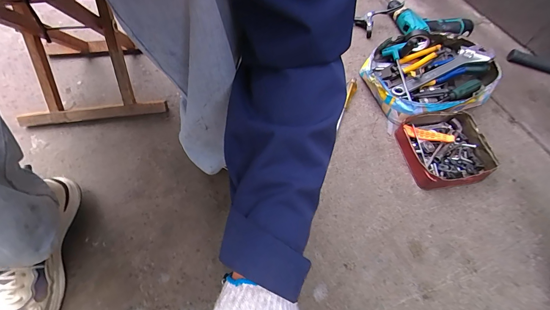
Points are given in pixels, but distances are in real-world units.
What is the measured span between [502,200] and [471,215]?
80 millimetres

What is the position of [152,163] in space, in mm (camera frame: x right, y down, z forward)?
(-256, 18, 606)

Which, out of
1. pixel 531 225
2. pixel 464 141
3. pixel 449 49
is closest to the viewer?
pixel 531 225

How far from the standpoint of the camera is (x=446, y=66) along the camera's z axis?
734 millimetres

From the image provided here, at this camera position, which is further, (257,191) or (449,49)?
(449,49)

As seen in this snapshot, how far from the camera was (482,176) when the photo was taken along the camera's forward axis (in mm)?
573

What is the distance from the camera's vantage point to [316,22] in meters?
0.234

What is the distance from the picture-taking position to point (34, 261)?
1.244 feet

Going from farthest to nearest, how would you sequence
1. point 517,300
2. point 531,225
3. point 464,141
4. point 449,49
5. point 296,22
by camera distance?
point 449,49 > point 464,141 > point 531,225 > point 517,300 > point 296,22

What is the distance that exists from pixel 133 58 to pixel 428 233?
0.798 m

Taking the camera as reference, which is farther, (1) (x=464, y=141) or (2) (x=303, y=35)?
(1) (x=464, y=141)

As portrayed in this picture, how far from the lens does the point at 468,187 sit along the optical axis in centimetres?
59.7

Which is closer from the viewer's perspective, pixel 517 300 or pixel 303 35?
pixel 303 35

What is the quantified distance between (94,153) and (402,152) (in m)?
0.669

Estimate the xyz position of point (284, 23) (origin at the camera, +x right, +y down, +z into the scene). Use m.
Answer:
(0.008, -0.107, 0.235)

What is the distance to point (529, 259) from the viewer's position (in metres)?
0.527

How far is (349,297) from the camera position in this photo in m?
0.490

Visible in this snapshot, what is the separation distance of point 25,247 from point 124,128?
0.335 m

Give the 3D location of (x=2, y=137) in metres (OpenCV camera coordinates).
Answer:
(-0.285, -0.019, 0.301)

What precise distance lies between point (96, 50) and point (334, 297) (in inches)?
31.67

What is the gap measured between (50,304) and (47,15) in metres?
0.774

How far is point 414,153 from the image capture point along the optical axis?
603mm

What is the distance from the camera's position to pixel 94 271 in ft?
1.629
